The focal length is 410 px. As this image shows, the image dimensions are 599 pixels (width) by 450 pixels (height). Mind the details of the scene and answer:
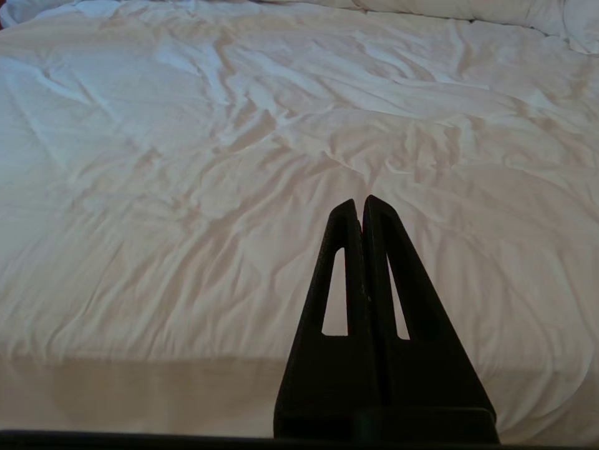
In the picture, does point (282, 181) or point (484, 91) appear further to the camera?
point (484, 91)

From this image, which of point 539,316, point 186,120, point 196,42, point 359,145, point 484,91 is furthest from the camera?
point 196,42

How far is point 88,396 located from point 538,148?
0.707m

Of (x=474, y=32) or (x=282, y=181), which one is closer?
(x=282, y=181)

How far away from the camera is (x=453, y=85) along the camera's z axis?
2.623 feet

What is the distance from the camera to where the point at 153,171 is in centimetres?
56.5

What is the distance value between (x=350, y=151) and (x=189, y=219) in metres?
0.264

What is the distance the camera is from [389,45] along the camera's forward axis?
96.3 cm

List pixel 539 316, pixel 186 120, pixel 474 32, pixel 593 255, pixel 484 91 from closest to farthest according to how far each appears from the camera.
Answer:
pixel 539 316, pixel 593 255, pixel 186 120, pixel 484 91, pixel 474 32

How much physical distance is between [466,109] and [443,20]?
55.3 cm

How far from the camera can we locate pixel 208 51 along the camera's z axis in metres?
0.896

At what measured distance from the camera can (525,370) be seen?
0.390 meters

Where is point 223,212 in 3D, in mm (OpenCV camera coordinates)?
(-94, -15, 506)

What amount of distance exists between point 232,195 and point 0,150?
0.355 m

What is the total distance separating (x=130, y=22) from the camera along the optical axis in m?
1.013

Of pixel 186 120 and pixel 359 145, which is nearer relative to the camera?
pixel 359 145

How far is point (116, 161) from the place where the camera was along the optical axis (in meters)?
0.581

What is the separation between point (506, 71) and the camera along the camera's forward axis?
2.823ft

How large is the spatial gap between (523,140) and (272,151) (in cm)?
40.9

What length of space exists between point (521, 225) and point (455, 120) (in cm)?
26.6

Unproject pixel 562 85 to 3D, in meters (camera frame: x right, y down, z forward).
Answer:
(0.547, -0.289, 0.806)

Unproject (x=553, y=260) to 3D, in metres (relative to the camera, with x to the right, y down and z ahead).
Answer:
(0.296, 0.041, 0.451)

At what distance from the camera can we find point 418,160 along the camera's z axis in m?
0.602
